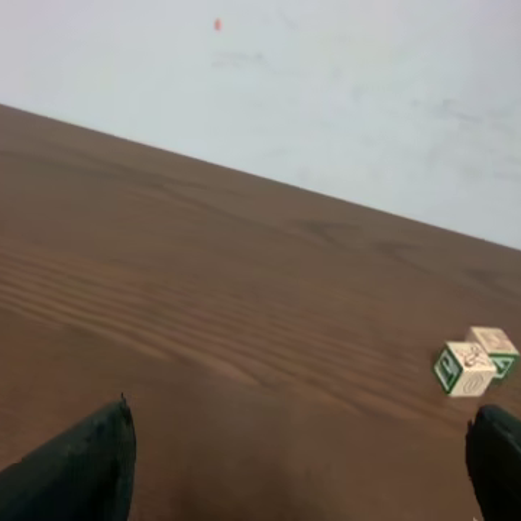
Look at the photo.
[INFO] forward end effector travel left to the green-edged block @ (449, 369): 0.209 meters
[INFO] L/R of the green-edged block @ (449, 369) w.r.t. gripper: right
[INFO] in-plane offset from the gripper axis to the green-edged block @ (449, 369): 0.109 meters to the right, then 0.155 meters down
